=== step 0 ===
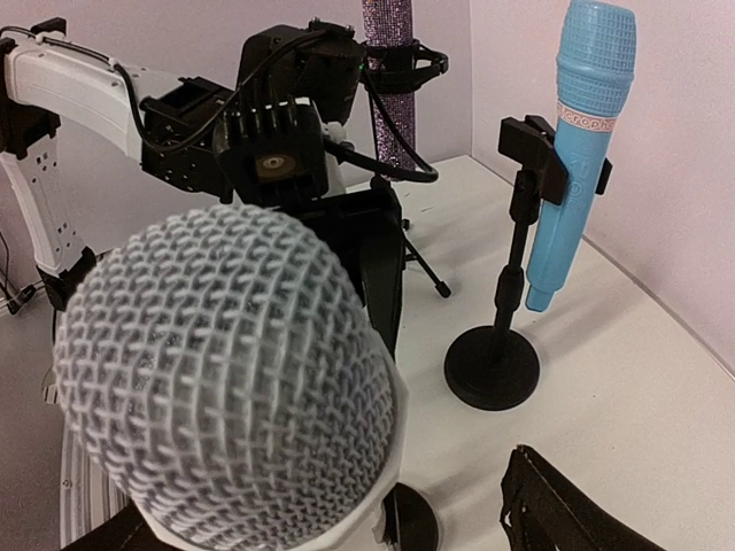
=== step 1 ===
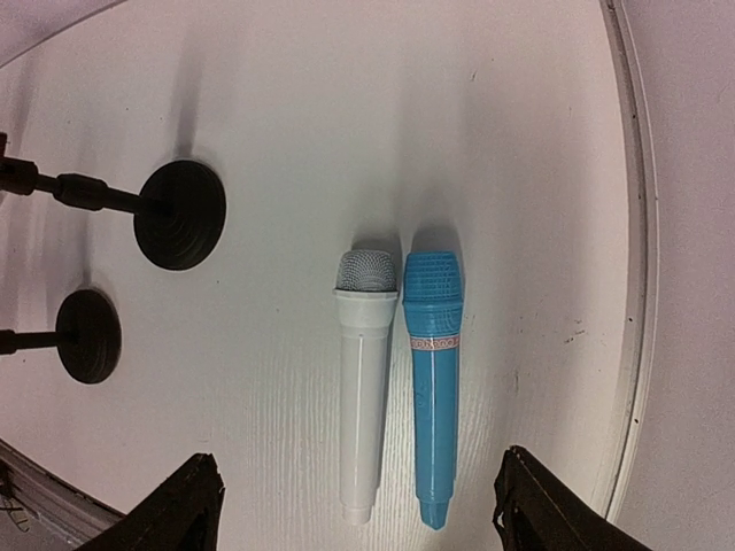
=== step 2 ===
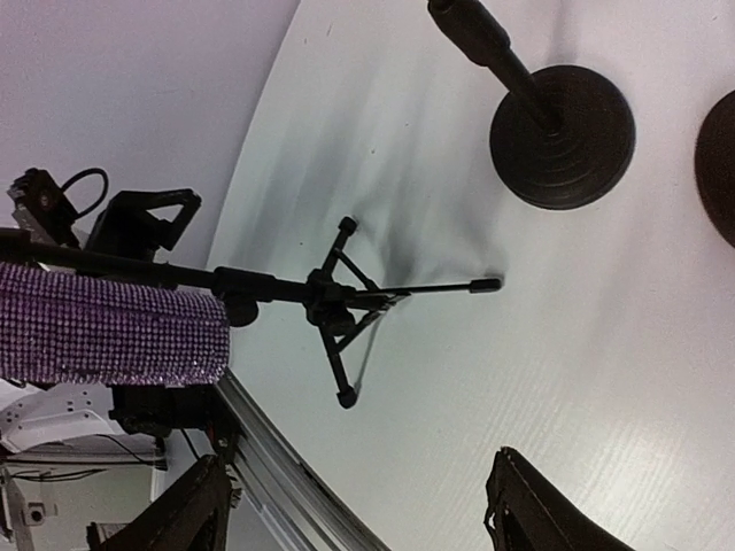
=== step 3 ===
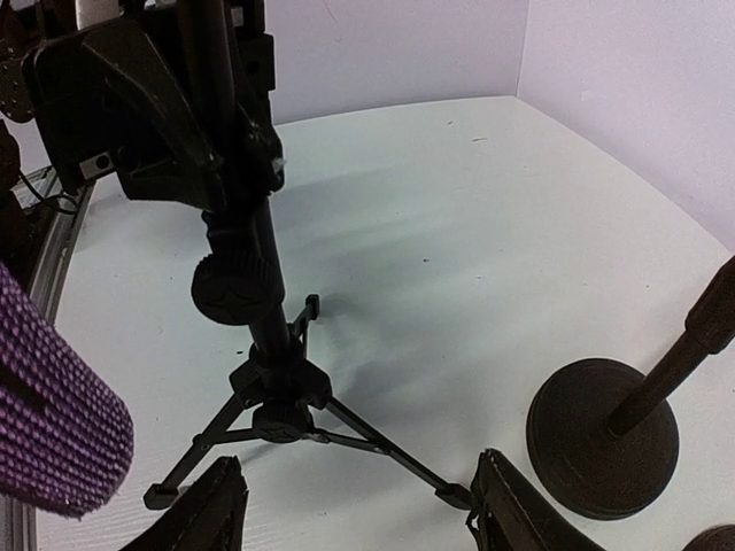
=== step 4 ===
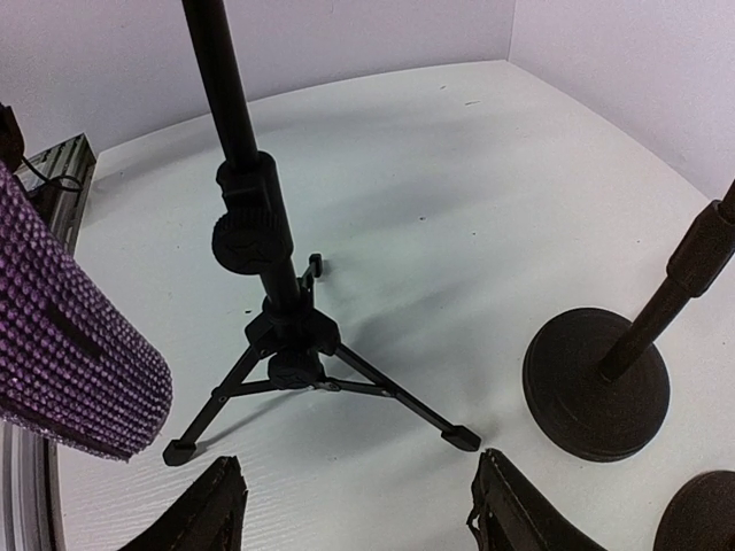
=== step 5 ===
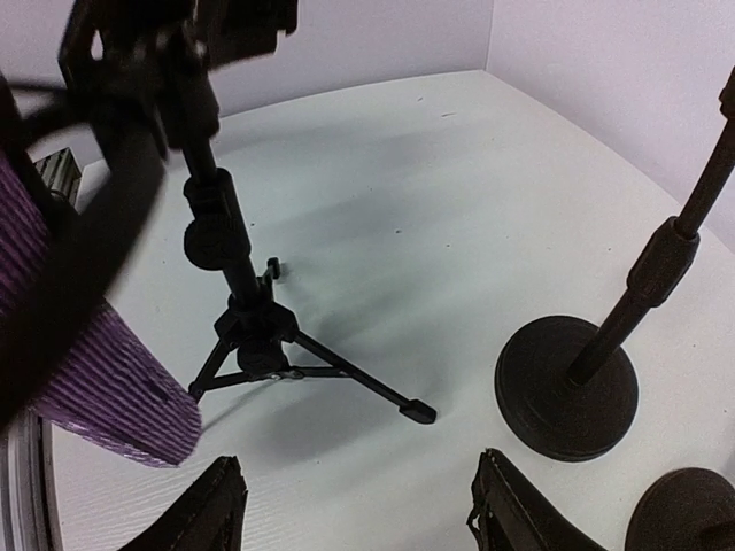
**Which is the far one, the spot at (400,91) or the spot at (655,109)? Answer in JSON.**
{"answer": "spot at (400,91)"}

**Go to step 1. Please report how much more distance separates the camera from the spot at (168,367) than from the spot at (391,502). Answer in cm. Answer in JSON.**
{"answer_cm": 4.9}

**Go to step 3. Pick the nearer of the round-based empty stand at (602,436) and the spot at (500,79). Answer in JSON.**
{"answer": "round-based empty stand at (602,436)"}

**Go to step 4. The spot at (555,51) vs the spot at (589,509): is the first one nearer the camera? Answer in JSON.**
{"answer": false}

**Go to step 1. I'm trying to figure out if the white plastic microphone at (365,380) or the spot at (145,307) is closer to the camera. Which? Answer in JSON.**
{"answer": "white plastic microphone at (365,380)"}

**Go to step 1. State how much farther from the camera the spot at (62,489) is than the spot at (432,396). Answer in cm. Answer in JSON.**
{"answer_cm": 13.1}

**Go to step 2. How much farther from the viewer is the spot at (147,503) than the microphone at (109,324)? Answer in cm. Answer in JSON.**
{"answer_cm": 60.6}

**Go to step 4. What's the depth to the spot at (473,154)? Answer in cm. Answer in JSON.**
{"answer_cm": 40.5}

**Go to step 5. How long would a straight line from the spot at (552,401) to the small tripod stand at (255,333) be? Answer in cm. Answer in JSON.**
{"answer_cm": 18.7}

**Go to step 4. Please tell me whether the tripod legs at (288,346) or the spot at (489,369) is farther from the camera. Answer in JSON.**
{"answer": "spot at (489,369)"}

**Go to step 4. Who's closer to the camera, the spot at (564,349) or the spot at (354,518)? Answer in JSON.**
{"answer": "spot at (354,518)"}

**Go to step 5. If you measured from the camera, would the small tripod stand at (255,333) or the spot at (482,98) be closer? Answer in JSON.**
{"answer": "small tripod stand at (255,333)"}

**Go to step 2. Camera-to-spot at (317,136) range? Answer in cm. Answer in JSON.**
{"answer_cm": 46.8}

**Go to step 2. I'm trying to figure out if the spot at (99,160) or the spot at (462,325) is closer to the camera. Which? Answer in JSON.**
{"answer": "spot at (462,325)"}

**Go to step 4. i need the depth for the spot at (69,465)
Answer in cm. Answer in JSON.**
{"answer_cm": 20.0}

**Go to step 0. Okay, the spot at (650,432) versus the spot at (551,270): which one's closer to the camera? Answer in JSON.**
{"answer": "spot at (551,270)"}

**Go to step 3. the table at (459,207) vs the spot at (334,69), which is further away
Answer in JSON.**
{"answer": "spot at (334,69)"}

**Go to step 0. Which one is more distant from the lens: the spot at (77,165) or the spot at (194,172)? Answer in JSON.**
{"answer": "spot at (77,165)"}

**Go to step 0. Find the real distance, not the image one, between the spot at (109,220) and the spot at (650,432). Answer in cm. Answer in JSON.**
{"answer_cm": 89.1}

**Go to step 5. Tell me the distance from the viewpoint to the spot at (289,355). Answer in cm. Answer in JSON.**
{"answer_cm": 27.3}

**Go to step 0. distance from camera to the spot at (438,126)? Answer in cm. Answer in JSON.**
{"answer_cm": 78.5}

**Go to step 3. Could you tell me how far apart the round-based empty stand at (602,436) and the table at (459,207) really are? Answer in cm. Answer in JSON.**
{"answer_cm": 25.5}

